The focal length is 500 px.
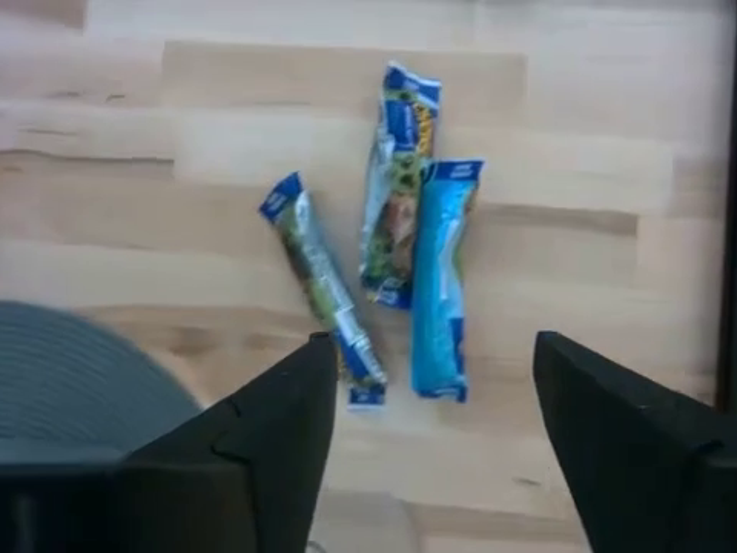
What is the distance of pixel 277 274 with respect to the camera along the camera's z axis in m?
0.301

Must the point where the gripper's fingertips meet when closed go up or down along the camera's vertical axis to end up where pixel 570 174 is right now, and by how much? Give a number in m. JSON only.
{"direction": "up", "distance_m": 0.075}

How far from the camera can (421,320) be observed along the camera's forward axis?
0.872 ft

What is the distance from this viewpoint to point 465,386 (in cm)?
25.7

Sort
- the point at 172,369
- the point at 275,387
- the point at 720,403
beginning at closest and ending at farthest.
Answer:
the point at 275,387, the point at 720,403, the point at 172,369

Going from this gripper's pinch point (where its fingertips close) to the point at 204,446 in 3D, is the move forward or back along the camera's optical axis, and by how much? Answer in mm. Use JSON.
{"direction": "back", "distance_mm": 46}

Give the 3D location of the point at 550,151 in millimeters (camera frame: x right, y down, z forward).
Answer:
(104, -71, 278)

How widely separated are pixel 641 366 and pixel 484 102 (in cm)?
17.3

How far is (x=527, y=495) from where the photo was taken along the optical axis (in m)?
0.275

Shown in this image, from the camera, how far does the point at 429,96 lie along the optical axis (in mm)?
282

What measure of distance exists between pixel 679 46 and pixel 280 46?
23.1 cm

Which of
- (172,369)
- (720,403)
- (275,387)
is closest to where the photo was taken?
(275,387)

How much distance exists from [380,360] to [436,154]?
4.87 inches

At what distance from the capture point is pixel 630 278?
0.885ft

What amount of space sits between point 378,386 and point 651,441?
20.4 cm

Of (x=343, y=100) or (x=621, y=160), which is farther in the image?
(x=343, y=100)

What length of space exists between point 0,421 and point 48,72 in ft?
0.724

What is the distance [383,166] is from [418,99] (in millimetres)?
43

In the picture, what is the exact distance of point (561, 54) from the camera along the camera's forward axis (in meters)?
0.278

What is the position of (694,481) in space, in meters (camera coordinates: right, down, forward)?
(0.039, 0.025, 0.058)

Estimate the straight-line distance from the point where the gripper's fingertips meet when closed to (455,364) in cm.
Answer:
15.6

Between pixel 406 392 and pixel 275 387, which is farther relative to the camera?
pixel 406 392

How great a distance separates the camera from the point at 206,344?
0.307m

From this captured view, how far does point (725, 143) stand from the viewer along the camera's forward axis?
26.3 cm

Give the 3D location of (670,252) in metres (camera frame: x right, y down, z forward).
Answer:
(0.167, -0.013, 0.266)

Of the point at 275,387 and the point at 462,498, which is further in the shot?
the point at 462,498

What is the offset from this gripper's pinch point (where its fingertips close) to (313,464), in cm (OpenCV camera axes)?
(-2.7, 1.5, -2.1)
